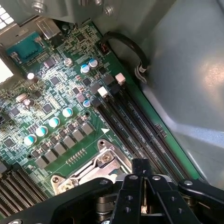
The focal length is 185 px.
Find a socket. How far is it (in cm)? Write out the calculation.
Pixel: (93, 164)
Endpoints: (55, 191), (121, 152)
Apparent size = √((121 − 55)² + (191 − 152)²) = 77 px
Actual size ≈ 7.3 cm
Distance from the camera = focal length × actual size ÷ apparent size = 185 × 7.3 ÷ 77 = 17.5 cm
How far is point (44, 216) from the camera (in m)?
0.074
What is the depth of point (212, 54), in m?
0.081
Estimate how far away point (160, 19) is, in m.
0.096
